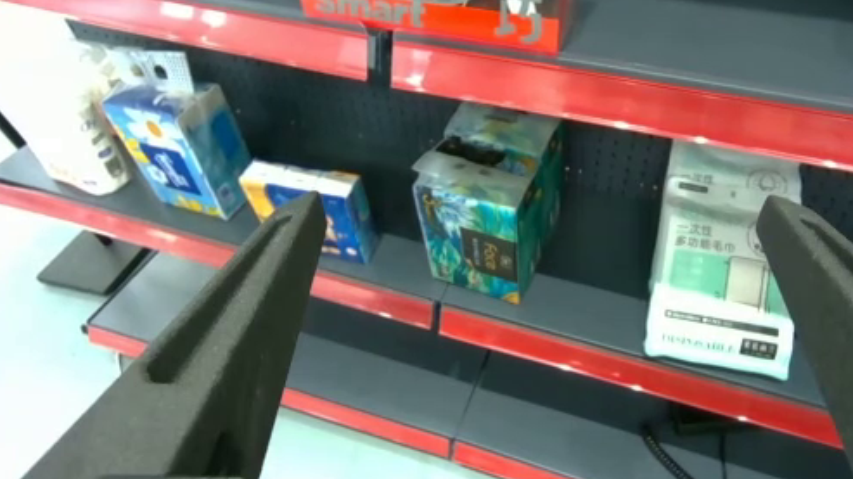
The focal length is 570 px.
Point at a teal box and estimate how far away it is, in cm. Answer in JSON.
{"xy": [175, 127], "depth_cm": 72.0}
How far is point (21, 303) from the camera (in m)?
1.280
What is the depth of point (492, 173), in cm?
64.0
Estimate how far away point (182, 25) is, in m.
0.530
